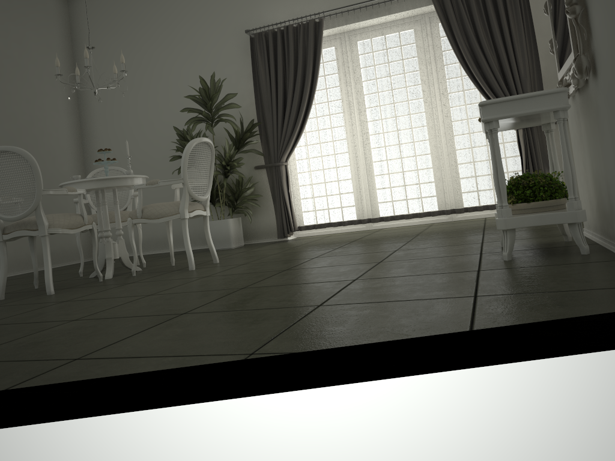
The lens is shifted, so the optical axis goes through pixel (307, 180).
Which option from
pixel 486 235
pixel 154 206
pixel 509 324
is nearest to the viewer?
pixel 509 324

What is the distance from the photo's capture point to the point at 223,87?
6.95 m

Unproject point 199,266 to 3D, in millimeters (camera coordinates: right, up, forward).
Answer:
(-903, -720, 4417)

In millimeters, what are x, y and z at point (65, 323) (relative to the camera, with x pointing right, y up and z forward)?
(-1091, -646, 2387)

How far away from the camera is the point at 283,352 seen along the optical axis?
4.80 feet

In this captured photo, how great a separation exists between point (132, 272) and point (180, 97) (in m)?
3.44

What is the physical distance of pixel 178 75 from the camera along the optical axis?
7174 mm

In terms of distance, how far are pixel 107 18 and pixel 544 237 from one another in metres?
6.59

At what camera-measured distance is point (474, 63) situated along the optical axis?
566 centimetres

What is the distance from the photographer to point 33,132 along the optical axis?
6893mm

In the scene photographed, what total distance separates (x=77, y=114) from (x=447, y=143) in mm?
5230

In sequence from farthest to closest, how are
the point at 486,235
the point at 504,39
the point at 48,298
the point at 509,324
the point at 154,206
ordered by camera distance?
1. the point at 504,39
2. the point at 154,206
3. the point at 486,235
4. the point at 48,298
5. the point at 509,324

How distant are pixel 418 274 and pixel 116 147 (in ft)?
19.6

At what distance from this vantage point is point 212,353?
155cm

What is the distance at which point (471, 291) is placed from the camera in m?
1.98

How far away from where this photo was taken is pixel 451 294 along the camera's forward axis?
1969mm

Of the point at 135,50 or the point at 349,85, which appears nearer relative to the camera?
the point at 349,85

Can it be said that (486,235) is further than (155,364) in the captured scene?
Yes

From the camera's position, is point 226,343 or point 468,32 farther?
point 468,32

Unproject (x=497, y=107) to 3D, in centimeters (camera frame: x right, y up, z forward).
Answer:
(94, 36, 263)

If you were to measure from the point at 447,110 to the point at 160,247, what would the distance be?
4.17 m

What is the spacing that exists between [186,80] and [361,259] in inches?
179

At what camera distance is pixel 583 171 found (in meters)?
3.15
